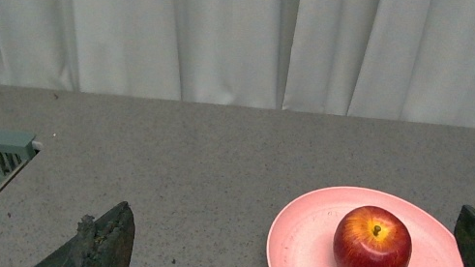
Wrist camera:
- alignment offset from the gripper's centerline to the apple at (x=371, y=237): 106 mm to the right / 207 mm down.
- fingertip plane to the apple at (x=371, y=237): 212 mm.
